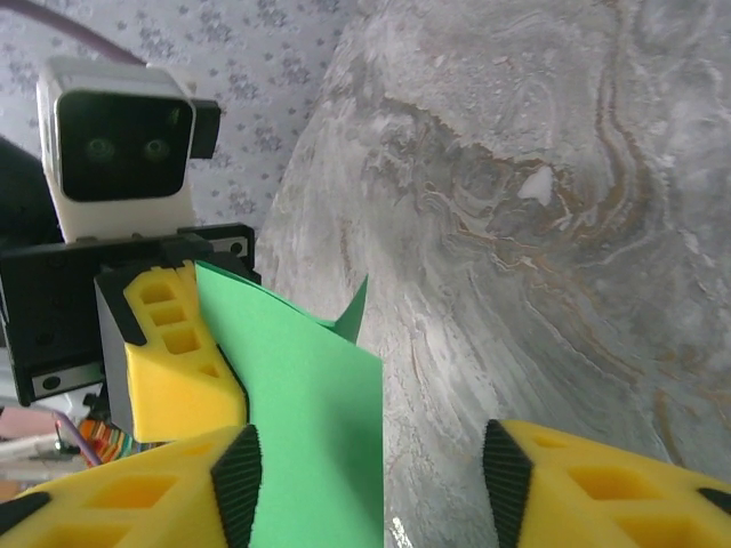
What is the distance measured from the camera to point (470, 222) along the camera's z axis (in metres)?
0.244

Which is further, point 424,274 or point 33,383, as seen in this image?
point 424,274

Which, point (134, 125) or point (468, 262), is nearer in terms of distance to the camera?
point (134, 125)

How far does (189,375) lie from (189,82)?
106 millimetres

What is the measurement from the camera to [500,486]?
0.084m

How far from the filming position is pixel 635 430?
5.43 inches

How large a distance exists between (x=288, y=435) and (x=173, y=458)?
1.80 inches

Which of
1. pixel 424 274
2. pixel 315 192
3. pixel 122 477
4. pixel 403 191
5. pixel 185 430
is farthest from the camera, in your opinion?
pixel 315 192

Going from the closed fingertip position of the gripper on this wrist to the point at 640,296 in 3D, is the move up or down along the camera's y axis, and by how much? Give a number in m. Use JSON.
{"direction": "up", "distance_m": 0.028}

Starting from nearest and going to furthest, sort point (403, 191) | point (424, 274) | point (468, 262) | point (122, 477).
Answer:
1. point (122, 477)
2. point (468, 262)
3. point (424, 274)
4. point (403, 191)

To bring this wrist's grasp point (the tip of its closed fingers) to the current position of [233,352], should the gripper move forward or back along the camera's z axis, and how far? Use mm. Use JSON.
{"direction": "forward", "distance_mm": 41}

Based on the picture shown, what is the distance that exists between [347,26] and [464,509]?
0.633 metres

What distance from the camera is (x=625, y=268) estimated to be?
157mm

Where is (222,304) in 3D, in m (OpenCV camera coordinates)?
(-0.044, 0.009, 0.134)

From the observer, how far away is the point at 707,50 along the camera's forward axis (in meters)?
0.155

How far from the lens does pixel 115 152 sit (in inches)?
5.93

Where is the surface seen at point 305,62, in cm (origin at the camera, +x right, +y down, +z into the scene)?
(-9.7, -33.5, 69.9)

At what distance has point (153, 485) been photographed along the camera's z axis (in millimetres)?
71

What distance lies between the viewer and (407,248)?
0.294 meters

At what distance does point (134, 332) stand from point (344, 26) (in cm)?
68.6

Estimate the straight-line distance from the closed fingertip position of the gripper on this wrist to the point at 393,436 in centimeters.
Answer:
16.2

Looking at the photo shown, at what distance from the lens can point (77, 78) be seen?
137 mm

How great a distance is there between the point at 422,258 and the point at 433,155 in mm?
76

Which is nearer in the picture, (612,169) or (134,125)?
(134,125)

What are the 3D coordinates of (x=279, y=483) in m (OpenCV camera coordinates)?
(-0.024, 0.058, 0.124)

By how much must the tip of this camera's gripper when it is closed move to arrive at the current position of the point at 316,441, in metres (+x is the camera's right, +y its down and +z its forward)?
(-0.013, 0.005, 0.013)

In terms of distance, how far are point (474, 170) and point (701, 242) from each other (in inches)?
5.27
